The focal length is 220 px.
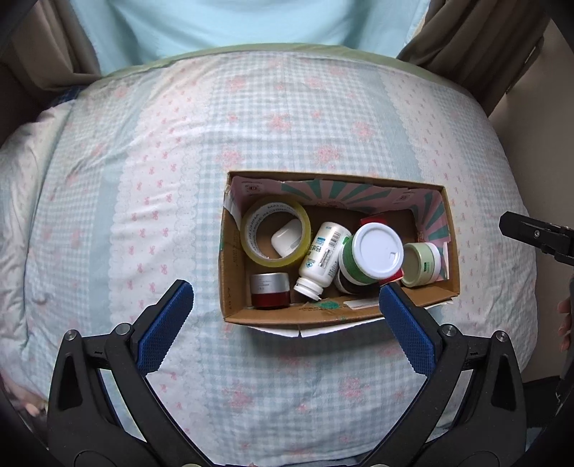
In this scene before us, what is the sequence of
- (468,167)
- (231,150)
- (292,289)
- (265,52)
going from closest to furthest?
(292,289), (231,150), (468,167), (265,52)

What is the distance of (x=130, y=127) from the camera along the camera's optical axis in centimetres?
38.0

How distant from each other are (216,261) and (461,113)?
77.4cm

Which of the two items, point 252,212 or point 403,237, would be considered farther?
point 403,237

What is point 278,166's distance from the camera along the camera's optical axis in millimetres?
368

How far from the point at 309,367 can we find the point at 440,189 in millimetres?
335

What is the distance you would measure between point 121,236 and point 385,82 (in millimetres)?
701

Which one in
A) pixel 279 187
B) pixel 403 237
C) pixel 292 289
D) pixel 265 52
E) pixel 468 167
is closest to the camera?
pixel 279 187

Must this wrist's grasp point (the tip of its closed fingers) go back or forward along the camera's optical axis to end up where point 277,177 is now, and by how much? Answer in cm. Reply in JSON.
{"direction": "forward", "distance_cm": 13.2}

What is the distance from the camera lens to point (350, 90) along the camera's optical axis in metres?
0.44

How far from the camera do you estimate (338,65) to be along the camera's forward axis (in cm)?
46.4

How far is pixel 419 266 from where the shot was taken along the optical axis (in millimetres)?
276

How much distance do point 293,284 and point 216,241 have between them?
0.13 m

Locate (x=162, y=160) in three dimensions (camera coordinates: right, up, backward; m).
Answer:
(-0.237, 0.113, -0.361)

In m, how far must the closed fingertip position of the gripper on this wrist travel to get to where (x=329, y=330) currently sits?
0.13

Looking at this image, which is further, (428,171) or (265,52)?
(265,52)

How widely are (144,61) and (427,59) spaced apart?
1133 mm

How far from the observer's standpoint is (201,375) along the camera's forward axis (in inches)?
10.29

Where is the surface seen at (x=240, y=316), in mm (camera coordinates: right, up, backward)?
(-50, -105, -220)

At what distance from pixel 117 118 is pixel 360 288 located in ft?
2.10

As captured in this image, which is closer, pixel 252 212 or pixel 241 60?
pixel 252 212

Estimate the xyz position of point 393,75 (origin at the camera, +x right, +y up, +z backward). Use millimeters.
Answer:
(298, 404, -472)

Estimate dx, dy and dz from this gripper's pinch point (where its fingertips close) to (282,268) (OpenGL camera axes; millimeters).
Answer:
(-6, -31, -163)

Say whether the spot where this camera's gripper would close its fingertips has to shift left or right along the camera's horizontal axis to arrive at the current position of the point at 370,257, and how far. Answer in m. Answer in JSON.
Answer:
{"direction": "right", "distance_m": 0.095}

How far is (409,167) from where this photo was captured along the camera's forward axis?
388 mm

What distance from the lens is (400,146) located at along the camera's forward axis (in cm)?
40.1

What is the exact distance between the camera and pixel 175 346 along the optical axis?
272 millimetres
